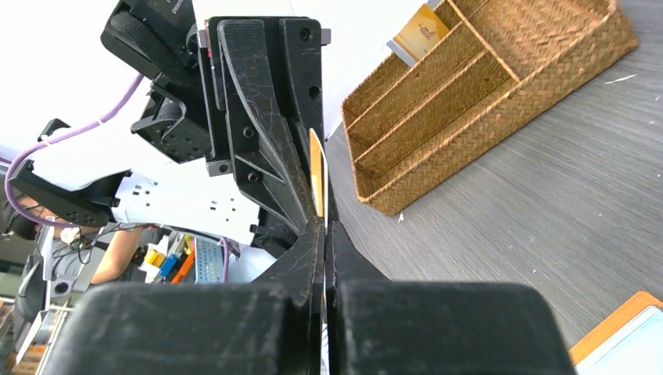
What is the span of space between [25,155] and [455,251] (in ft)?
1.709

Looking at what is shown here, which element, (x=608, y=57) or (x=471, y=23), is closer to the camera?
(x=608, y=57)

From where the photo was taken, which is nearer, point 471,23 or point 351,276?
point 351,276

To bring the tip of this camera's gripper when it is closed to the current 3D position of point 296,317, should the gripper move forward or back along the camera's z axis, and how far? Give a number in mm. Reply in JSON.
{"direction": "back", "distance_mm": 106}

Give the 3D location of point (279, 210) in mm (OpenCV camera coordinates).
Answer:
(-31, 13, 197)

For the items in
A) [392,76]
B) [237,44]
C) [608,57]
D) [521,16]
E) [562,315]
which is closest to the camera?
[237,44]

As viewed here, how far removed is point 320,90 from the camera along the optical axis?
19.3 cm

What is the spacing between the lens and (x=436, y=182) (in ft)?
1.497

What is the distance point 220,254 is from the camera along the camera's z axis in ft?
3.066

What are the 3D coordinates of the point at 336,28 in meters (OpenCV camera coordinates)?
(0.006, -0.335, 0.702)

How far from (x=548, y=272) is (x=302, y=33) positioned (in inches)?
12.29

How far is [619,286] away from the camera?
0.921ft

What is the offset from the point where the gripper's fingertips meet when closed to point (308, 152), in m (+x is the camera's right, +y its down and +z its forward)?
(-0.010, -0.036, 0.030)

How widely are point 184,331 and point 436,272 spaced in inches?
16.66

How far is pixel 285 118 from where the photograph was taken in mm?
185

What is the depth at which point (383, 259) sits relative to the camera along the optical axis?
0.495 metres

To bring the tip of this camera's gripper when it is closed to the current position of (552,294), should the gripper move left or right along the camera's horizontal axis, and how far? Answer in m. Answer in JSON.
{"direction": "right", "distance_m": 0.209}

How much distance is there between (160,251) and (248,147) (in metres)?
0.850

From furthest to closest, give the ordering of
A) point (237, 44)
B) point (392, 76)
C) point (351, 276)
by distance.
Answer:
1. point (392, 76)
2. point (237, 44)
3. point (351, 276)

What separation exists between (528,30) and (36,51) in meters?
0.800

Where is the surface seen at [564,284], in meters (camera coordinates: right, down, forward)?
(0.214, 0.089, 0.311)

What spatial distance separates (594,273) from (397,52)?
0.419 m

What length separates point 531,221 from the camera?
0.355m

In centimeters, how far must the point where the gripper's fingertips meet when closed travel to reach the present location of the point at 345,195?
47.8

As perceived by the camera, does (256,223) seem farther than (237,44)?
Yes

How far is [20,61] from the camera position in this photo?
23.34 inches

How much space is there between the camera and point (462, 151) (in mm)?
419
